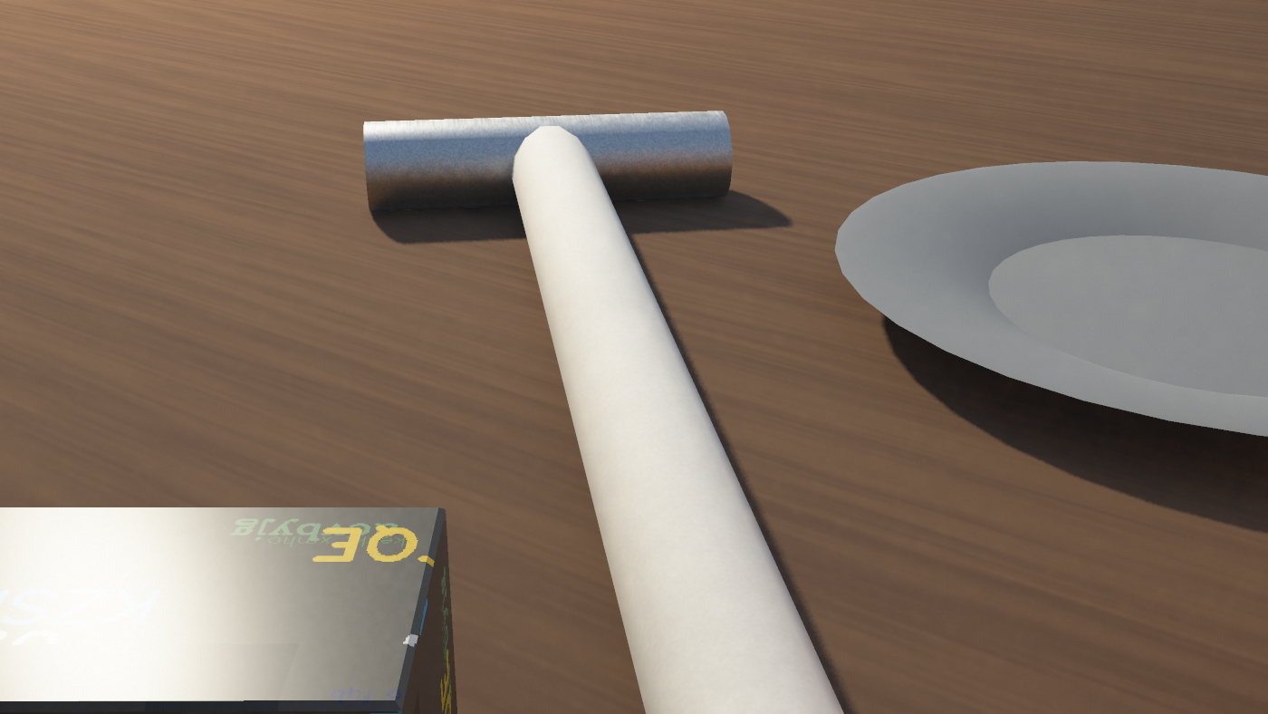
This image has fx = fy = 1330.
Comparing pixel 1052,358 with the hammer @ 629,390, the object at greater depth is pixel 1052,358.
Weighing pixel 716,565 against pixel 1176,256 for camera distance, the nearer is pixel 716,565.
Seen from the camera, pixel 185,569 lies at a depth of 16.5 centimetres.
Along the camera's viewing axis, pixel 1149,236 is 37.9 centimetres out.
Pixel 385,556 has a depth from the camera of 16.8 centimetres.
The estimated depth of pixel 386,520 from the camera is 17.6 centimetres.
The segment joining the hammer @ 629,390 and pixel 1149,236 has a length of 20.9 centimetres.
